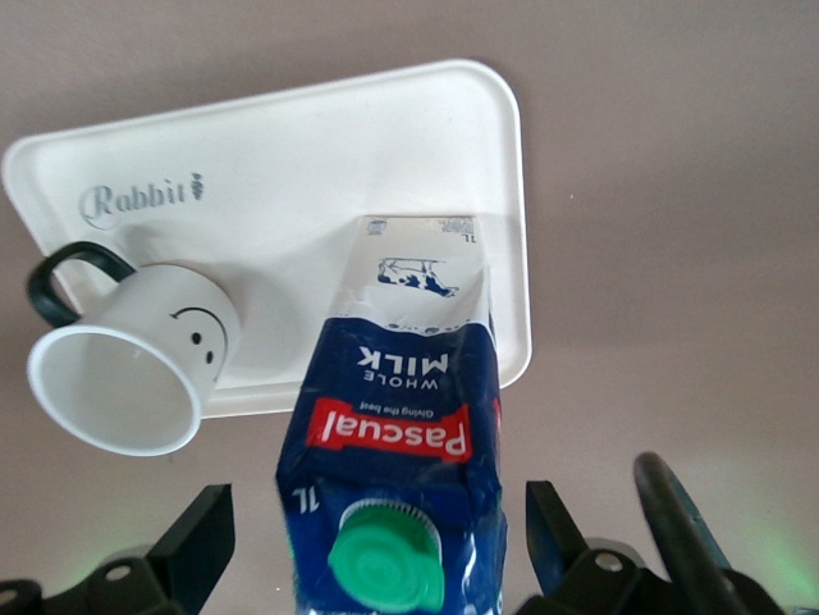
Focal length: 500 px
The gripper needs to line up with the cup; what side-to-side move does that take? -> left by 17.0 centimeters
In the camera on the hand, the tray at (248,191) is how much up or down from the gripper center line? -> up by 11.5 centimeters
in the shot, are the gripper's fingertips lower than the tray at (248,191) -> yes
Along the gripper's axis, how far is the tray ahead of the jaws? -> 15.2 centimeters
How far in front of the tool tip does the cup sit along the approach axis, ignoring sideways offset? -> 15.1 centimeters
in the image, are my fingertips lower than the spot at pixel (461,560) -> no
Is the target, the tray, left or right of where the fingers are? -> left
